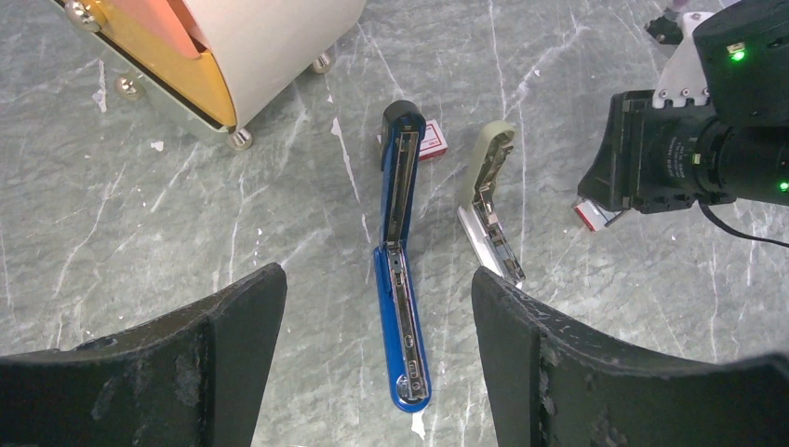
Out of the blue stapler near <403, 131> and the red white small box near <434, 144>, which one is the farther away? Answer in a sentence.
Out of the blue stapler near <403, 131> and the red white small box near <434, 144>, the one further from the camera is the red white small box.
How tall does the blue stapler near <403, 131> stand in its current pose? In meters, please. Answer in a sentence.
The blue stapler near <403, 131> rises 0.151 meters from the table.
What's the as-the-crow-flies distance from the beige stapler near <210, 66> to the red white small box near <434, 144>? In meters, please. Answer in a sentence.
Going straight from the beige stapler near <210, 66> to the red white small box near <434, 144> covers 0.237 meters.
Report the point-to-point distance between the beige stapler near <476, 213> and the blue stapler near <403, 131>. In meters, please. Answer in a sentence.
The vector from the beige stapler near <476, 213> to the blue stapler near <403, 131> has a length of 0.147 meters.
